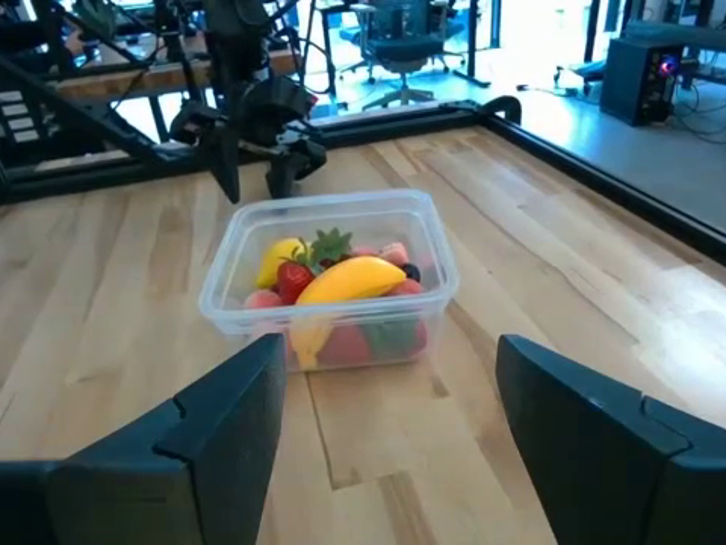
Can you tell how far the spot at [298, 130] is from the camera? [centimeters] Its depth is about 60.5 centimeters.
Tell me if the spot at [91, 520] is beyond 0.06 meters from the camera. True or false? false
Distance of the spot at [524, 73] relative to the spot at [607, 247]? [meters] Looks like 3.890 meters.
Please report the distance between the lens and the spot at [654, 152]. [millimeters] That's 2630 millimeters.
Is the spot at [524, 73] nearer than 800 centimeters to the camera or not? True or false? true
